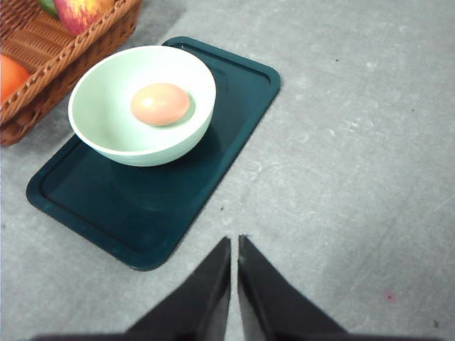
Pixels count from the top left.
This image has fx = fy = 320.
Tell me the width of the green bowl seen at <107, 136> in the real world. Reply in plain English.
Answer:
To fit around the green bowl seen at <107, 136>, the fingers should spread 13.6 cm.
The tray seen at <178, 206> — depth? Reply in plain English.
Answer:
The camera is separated from the tray seen at <178, 206> by 30.5 cm.
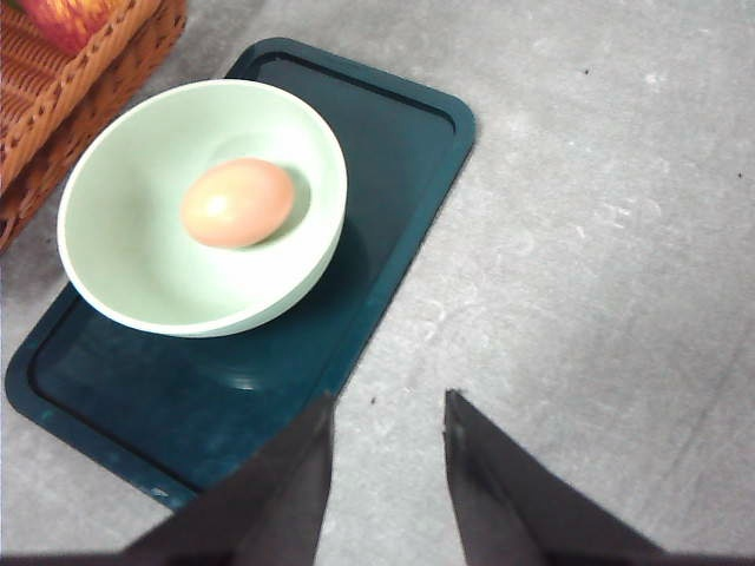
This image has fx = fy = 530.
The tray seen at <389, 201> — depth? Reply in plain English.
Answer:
The camera is separated from the tray seen at <389, 201> by 30.6 cm.
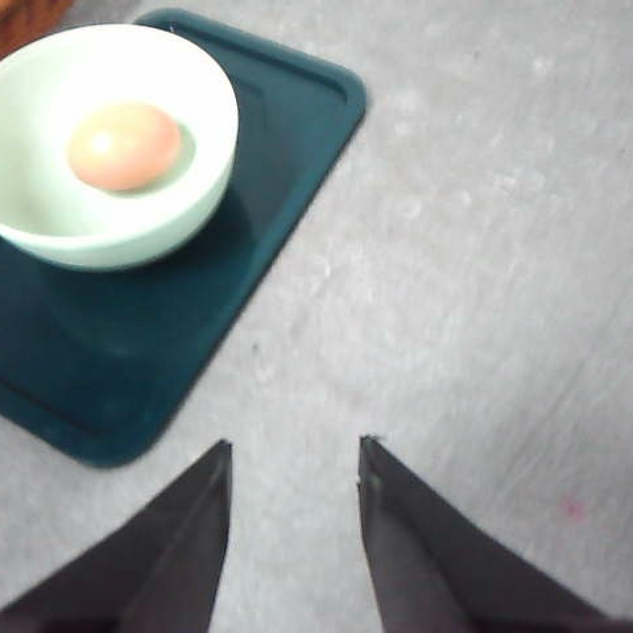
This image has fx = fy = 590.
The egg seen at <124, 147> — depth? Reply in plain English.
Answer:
The camera is separated from the egg seen at <124, 147> by 29.8 cm.
